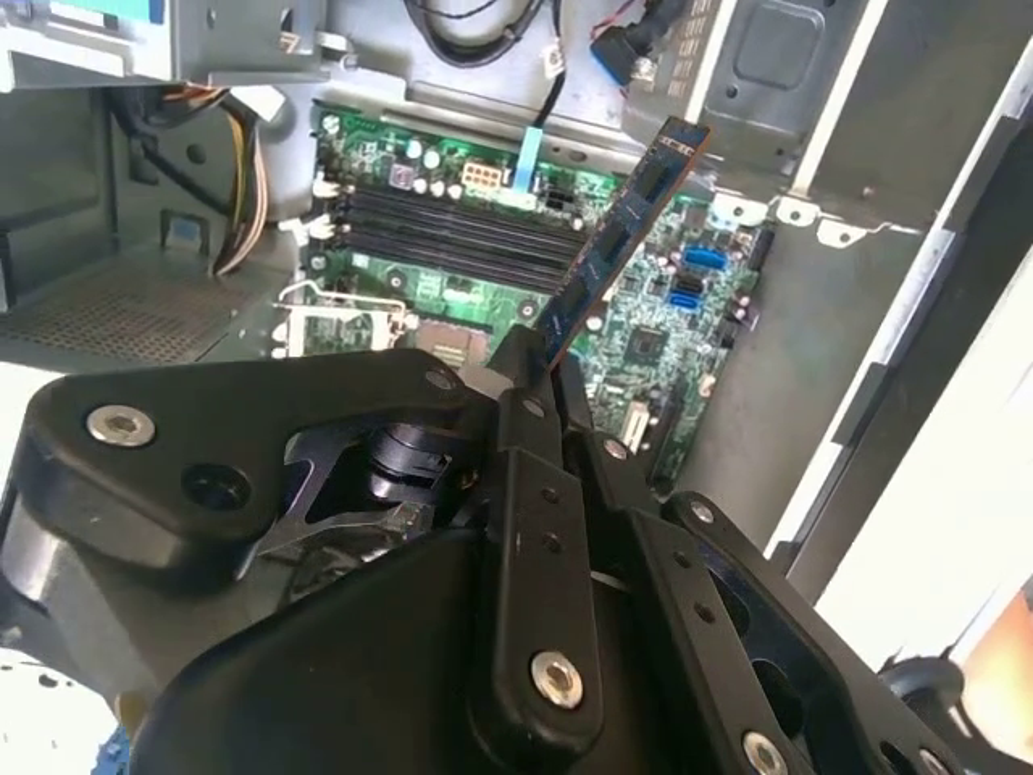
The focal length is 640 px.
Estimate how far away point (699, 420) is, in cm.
39.4
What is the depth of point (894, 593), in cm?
48.1
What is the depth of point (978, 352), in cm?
20.4
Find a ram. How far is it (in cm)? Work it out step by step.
Position in the image: (623, 236)
Opposite edges: (546, 346), (692, 123)
Size in the image = sqrt((692 - 546)**2 + (346 - 123)**2) = 267 px
True size ~ 5.8 cm
Depth = focal length * true size / size in the image = 640 * 5.8 / 267 = 13.9 cm
